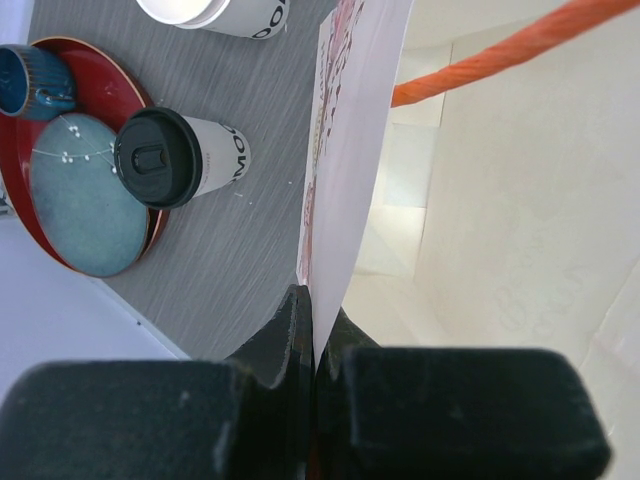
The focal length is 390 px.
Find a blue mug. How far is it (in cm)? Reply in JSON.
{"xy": [36, 80], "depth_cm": 44.3}
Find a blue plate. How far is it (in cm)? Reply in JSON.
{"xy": [94, 224], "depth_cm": 52.4}
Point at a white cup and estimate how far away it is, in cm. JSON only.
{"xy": [254, 19], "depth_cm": 33.3}
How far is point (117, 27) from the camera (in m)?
0.454
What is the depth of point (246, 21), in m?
0.325
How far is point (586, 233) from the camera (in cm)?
32.9
